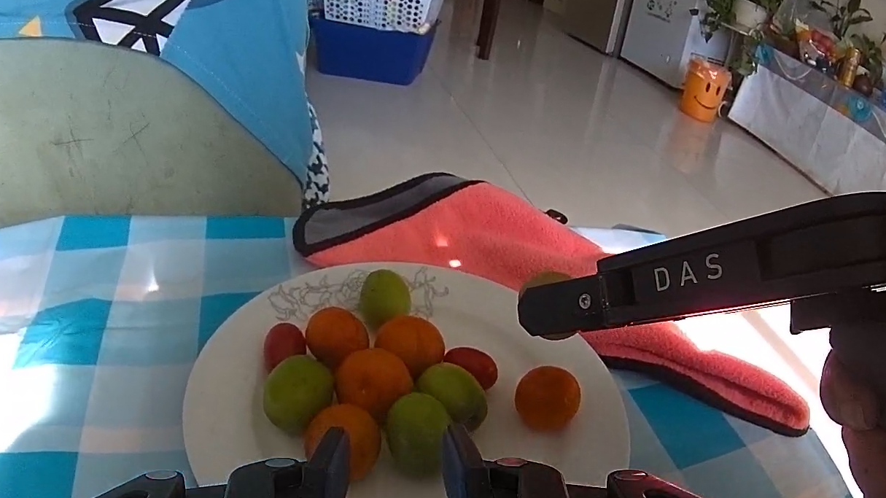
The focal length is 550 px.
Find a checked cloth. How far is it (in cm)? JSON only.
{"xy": [57, 330], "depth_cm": 27.1}
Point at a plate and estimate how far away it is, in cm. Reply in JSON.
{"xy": [225, 430], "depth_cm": 22.2}
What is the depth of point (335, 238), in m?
0.345
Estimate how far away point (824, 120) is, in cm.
157.1
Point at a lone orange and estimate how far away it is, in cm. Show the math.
Position in the image: (548, 396)
Opposite edges: (548, 365), (548, 431)
Span in pixels = 431 - 365 = 66 px
Physical span ≈ 3.0 cm
Distance = focal length · physical span / span in pixels = 550 · 3.0 / 66 = 25.0 cm
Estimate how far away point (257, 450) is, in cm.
22.0
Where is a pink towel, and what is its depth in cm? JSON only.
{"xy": [494, 242], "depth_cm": 34.5}
